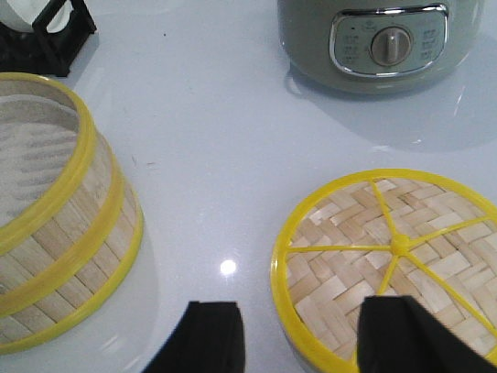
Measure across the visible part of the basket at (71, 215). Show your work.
Physical size: about 20.0 cm
Edges: (71, 92), (71, 327)
Size in the image = 327 - 92 = 235 px
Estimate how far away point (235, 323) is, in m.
0.10
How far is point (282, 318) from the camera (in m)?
0.36
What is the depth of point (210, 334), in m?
0.10
